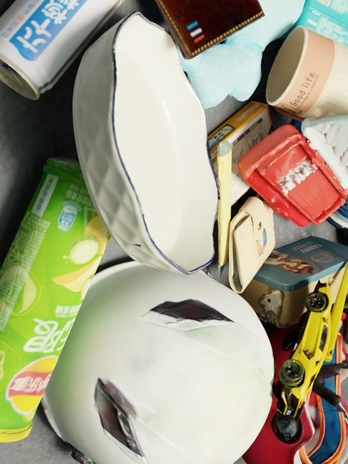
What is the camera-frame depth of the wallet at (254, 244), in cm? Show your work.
Edges: (250, 196), (246, 288)
Real span parallel to the image plane ~ 10.3 cm
Span in pixels = sqrt((250 - 246)**2 + (288 - 196)**2) = 92 px
Focal length ~ 590 px
Depth = focal length * real span / span in pixels = 590 * 10.3 / 92 = 66.1 cm
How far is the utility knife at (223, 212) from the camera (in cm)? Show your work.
Edges: (224, 140), (223, 266)
Real span parallel to the image plane ~ 12.9 cm
Span in pixels = sqrt((224 - 223)**2 + (266 - 140)**2) = 126 px
Depth = focal length * real span / span in pixels = 590 * 12.9 / 126 = 60.4 cm
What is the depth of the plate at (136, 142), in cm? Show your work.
Edges: (126, 16), (170, 271)
Real span parallel to the image plane ~ 20.5 cm
Span in pixels = sqrt((170 - 126)**2 + (271 - 16)**2) = 259 px
Depth = focal length * real span / span in pixels = 590 * 20.5 / 259 = 46.7 cm
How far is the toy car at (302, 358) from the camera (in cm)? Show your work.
Edges: (328, 288), (281, 415)
Real span parallel to the image plane ~ 14.6 cm
Span in pixels = sqrt((328 - 281)**2 + (415 - 288)**2) = 135 px
Depth = focal length * real span / span in pixels = 590 * 14.6 / 135 = 63.8 cm
